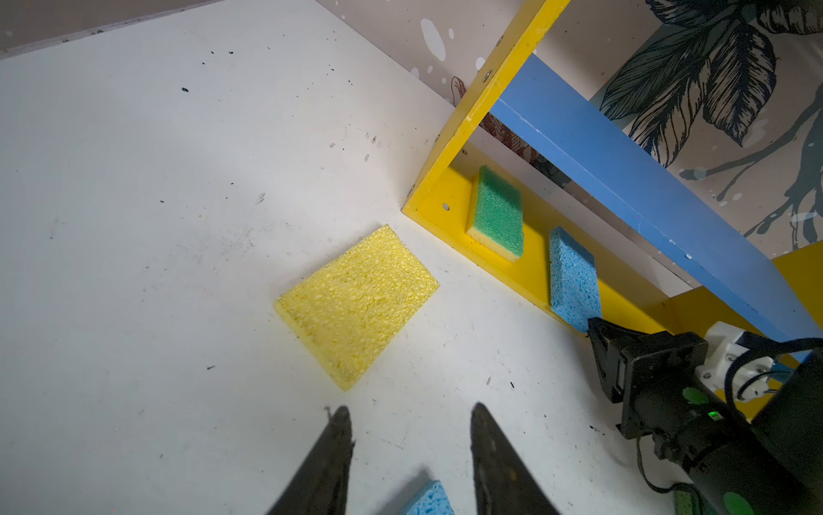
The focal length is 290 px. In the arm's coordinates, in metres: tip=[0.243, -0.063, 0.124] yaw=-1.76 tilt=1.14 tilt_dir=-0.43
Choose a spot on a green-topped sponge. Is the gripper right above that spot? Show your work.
Green-topped sponge: at (497, 214)
Spot straight below the gripper: (316, 444)
Error right in the picture ≈ 0.170 m
Error up in the picture ≈ 0.225 m
Picture right, in the arm's axes = (cos(yaw), sin(yaw)) = (cos(-1.76), sin(-1.76)) = (-0.188, -0.982)
Picture up, in the arm's axes = (-sin(yaw), cos(yaw)) = (0.982, -0.188)
Move = error right × picture right + error up × picture up = 0.170 × (-0.188, -0.982) + 0.225 × (0.982, -0.188) = (0.189, -0.209) m
Target = tip + move = (0.243, -0.063) + (0.189, -0.209) = (0.432, -0.272) m
Length of the move = √(0.189² + (-0.209)²) = 0.282 m
Lined up (within 0.02 m)? 0.282 ≥ 0.02, so no
